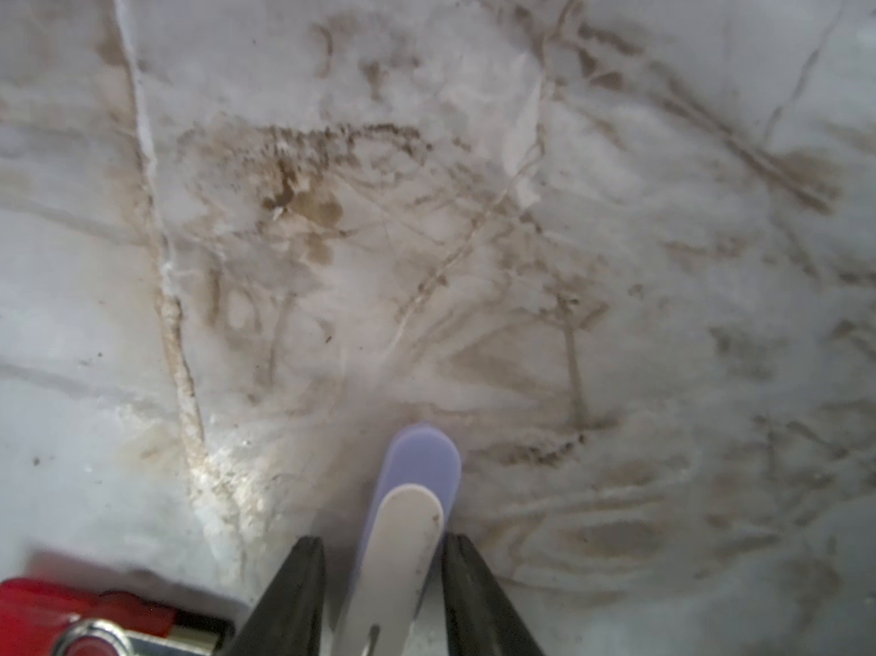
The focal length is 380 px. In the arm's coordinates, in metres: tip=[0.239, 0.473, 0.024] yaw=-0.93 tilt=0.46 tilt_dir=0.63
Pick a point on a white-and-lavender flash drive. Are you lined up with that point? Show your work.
White-and-lavender flash drive: at (402, 559)
Going straight down, the gripper lands at: (388, 556)
Offset right in the picture ~ 0.002 m
Offset up in the picture ~ 0.003 m
Picture right, in the arm's axes = (cos(yaw), sin(yaw)) = (cos(-0.93), sin(-0.93)) = (0.598, -0.802)
Picture up, in the arm's axes = (-sin(yaw), cos(yaw)) = (0.802, 0.598)
Move = offset right * picture right + offset up * picture up = 0.002 * (0.598, -0.802) + 0.003 * (0.802, 0.598) = (0.004, 0.000) m
Target = tip + move = (0.239, 0.473) + (0.004, 0.000) = (0.243, 0.473) m
Distance to move = sqrt(0.004**2 + 0.000**2) = 0.004 m
Lined up (within 0.02 m)? 0.004 < 0.02, so yes
